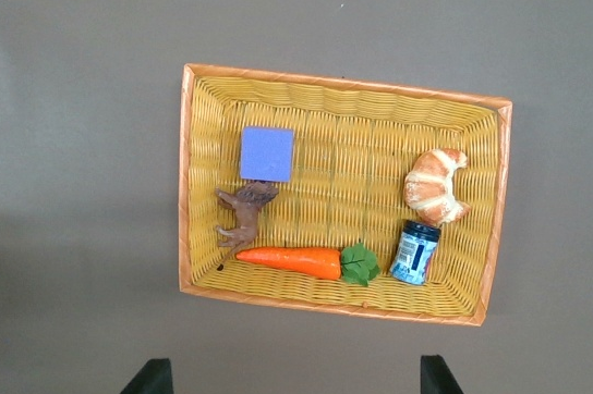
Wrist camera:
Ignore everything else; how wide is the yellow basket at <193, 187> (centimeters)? roughly 27.8 cm
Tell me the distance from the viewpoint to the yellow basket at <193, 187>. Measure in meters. roughly 0.516 m
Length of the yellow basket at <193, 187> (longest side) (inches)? roughly 15.4 in
